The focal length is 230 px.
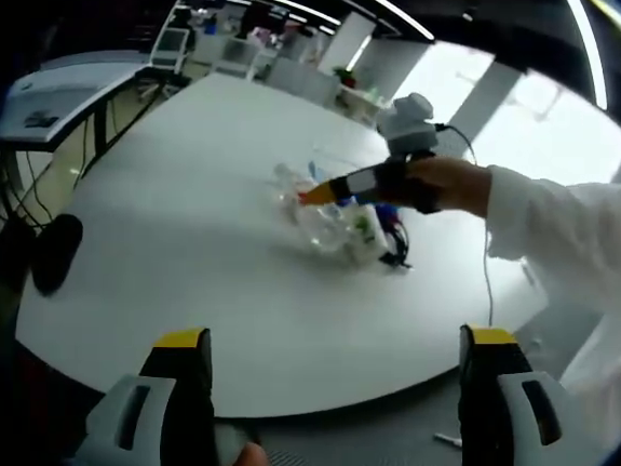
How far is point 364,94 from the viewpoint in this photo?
3054 mm

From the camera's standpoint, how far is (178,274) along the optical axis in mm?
220

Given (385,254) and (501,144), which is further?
(501,144)

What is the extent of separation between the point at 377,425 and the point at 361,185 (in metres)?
0.279

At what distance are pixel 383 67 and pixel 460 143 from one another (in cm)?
323.9

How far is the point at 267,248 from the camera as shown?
0.301 metres

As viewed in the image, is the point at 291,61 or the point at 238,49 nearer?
the point at 291,61

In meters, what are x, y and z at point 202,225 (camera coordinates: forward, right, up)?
(0.277, -0.142, 0.010)

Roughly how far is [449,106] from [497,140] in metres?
1.103

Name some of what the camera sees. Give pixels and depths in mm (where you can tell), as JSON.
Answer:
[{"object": "round table", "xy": [177, 248], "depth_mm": 239}, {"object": "black cable", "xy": [396, 254]}]

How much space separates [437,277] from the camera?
436 mm

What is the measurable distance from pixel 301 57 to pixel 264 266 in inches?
109.73

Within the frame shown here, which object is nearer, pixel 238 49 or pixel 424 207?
pixel 424 207

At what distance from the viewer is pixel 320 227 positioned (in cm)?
36.3

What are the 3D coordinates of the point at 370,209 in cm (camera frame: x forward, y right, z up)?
(35.5, 9.6, 3.8)

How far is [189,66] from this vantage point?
311.6cm

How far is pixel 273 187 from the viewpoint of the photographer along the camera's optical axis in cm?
39.8

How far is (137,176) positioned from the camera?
0.274 meters
